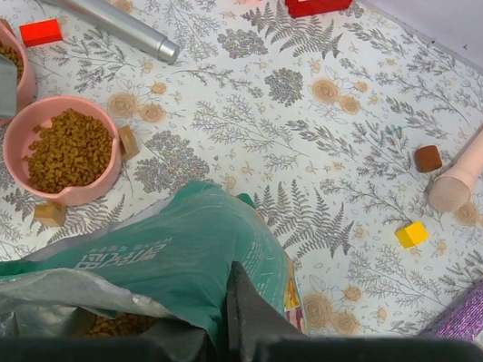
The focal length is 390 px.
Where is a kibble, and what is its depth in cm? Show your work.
Position in the image: (70, 158)
Opposite edges: (49, 193), (89, 116)
Span in the image = √((89 - 49)² + (193 - 116)²) = 87 px
Physical span ≈ 10.5 cm
Depth = focal length × physical span / span in the image = 390 × 10.5 / 87 = 47.1 cm
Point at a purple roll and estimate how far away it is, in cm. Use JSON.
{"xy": [463, 321], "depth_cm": 47.1}
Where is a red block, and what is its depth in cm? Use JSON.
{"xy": [41, 32], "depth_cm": 52.4}
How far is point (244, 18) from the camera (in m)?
0.59
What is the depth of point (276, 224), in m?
0.51
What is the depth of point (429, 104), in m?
0.59
